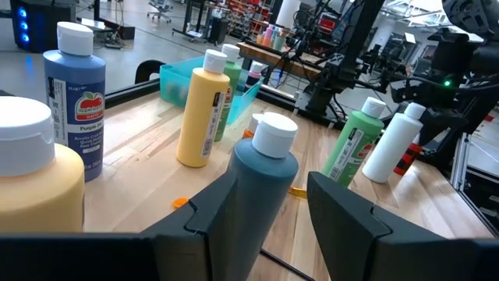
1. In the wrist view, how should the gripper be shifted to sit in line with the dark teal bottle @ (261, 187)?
3 millimeters left, 30 millimeters down
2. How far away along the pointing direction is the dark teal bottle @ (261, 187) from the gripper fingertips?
roughly 51 millimeters
